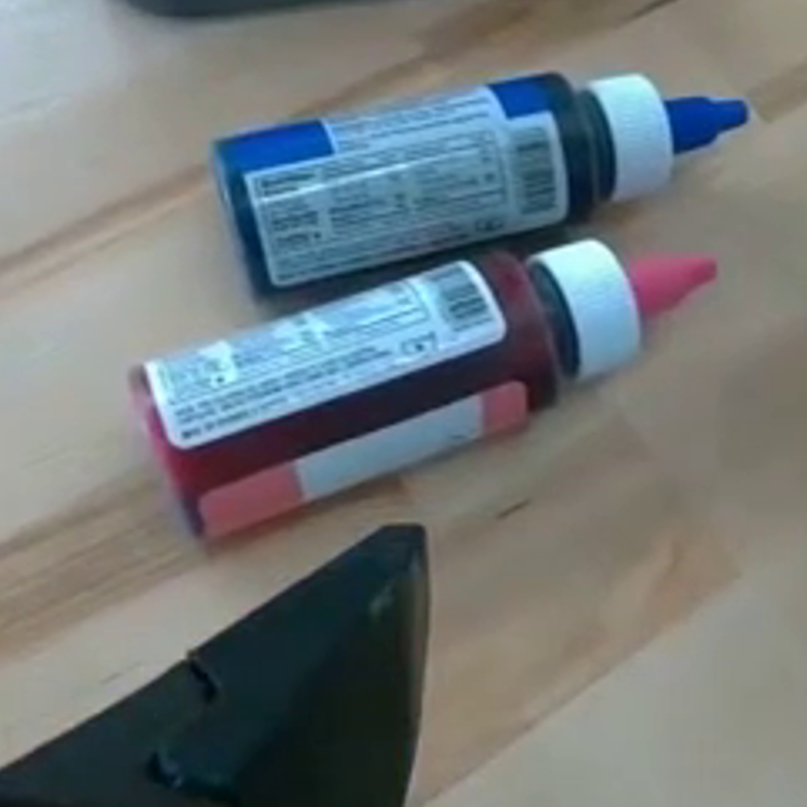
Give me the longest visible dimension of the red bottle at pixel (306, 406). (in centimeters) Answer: About 11.8 cm.
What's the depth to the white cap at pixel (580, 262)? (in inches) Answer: Roughly 8.6 in.
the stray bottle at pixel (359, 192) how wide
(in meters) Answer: Somewhere near 0.030 m.
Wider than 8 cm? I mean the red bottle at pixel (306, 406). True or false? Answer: False.
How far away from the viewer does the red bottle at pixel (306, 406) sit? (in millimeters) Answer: Its depth is about 193 mm.
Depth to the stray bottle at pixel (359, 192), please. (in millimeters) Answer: Its depth is about 213 mm.
